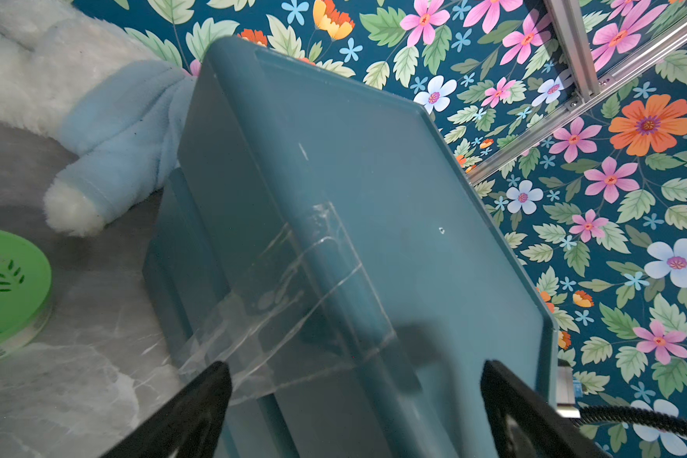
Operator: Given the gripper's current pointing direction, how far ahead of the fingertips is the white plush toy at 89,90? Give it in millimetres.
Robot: 161 millimeters
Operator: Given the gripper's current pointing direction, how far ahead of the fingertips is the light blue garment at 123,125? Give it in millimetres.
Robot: 159 millimeters
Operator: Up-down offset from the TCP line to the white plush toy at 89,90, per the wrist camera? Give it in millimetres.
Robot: Up by 86 millimeters
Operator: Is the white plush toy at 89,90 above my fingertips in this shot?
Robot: Yes
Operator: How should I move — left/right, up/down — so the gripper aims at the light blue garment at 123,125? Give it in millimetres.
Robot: Left by 192 millimeters, up by 61 millimeters
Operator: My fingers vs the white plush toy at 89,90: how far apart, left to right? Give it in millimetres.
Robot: Left by 210 millimeters
